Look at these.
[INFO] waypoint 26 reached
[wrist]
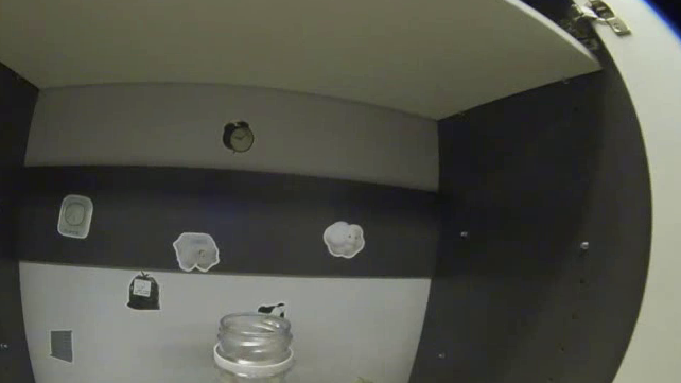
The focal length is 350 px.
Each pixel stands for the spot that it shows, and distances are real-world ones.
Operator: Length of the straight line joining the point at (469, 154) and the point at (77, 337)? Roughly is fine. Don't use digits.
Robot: four hundred eighty-four millimetres
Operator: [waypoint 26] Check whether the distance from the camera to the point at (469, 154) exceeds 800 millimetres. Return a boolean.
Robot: false
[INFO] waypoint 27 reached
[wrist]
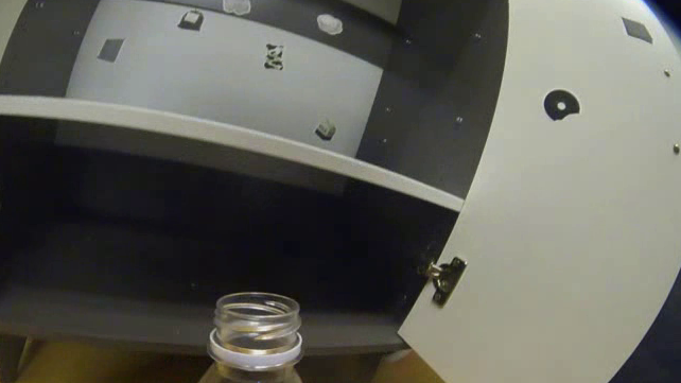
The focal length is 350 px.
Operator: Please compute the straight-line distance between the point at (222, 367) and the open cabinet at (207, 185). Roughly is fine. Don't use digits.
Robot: three hundred eighty-eight millimetres
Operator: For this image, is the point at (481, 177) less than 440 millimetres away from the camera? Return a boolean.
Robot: true
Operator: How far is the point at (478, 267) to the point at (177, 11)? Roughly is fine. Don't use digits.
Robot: five hundred thirty-two millimetres
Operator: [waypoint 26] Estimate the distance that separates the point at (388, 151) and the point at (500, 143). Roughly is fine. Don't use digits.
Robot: one hundred twenty-eight millimetres
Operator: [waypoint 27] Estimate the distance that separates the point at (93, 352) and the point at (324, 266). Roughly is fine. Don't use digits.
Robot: three hundred twenty-three millimetres
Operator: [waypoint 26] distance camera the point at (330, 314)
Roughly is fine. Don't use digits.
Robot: three hundred thirty-eight millimetres
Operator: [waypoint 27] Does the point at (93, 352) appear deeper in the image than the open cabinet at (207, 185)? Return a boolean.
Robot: false
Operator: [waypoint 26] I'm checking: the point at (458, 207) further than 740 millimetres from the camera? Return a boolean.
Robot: false
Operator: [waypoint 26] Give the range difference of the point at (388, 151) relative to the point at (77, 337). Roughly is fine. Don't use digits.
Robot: one hundred fifty-one millimetres
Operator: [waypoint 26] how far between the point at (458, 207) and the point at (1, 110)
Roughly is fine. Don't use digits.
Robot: four hundred eighty-eight millimetres
